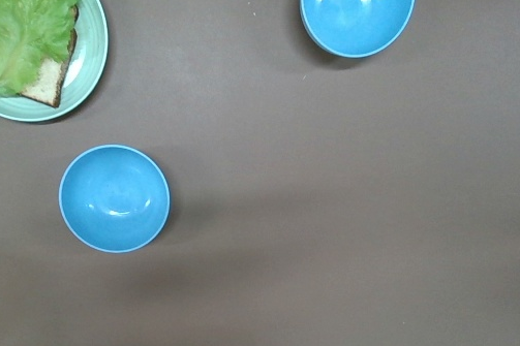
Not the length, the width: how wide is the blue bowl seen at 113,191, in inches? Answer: Approx. 5.2in
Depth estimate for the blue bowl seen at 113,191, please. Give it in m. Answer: Approx. 0.518m
